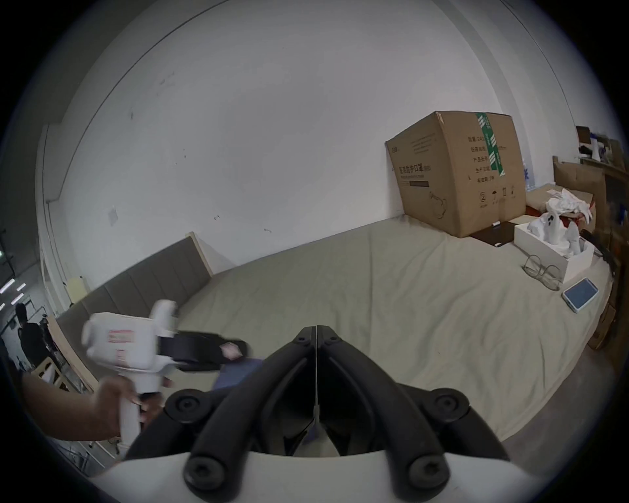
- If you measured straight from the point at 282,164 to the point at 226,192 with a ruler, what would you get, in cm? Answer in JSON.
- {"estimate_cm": 43.4}
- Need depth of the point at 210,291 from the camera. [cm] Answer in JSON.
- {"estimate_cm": 98.0}
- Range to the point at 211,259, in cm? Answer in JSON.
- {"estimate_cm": 132.6}
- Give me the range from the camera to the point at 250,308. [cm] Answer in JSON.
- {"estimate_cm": 64.4}
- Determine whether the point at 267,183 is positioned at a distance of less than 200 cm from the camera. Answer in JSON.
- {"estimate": true}
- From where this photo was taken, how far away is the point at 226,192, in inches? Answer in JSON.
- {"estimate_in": 45.5}
